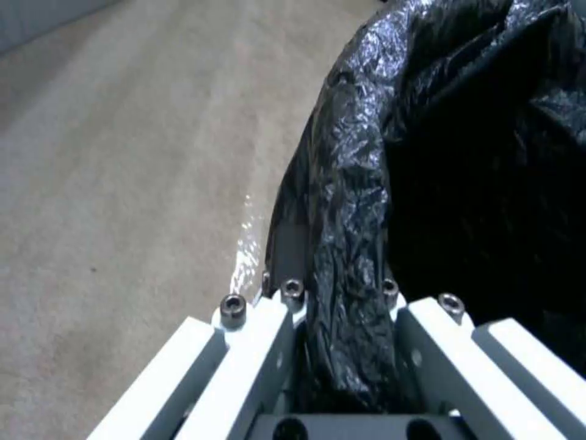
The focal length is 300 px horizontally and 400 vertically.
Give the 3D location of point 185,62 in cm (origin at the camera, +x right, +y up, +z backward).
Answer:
(-30.0, 32.6, -81.9)

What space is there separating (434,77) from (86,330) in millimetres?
487

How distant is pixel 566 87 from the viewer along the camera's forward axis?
163 mm

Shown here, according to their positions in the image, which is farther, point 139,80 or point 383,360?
point 139,80

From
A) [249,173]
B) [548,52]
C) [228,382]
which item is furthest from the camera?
[249,173]

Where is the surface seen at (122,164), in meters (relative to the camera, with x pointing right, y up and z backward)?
(-0.337, 0.082, -0.582)

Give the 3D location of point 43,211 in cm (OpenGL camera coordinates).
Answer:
(-41.4, 1.0, -48.5)

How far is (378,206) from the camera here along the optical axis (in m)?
0.101

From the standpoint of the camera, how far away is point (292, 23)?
1.176 m

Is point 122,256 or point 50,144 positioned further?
point 50,144

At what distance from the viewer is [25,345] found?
1.280 feet

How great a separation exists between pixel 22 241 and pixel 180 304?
247 millimetres

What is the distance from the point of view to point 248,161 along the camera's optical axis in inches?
27.44

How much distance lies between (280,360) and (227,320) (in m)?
0.020

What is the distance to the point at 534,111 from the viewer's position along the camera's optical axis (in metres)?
0.176

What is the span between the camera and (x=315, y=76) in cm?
100.9

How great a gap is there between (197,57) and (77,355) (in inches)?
25.94

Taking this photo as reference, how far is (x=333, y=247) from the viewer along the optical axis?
0.319 ft

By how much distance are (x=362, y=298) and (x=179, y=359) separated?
54 millimetres

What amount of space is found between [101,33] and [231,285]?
0.640 m

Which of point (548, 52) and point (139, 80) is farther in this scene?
point (139, 80)

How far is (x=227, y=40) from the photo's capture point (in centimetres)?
95.1

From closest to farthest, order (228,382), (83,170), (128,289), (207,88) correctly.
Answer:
(228,382) < (128,289) < (83,170) < (207,88)
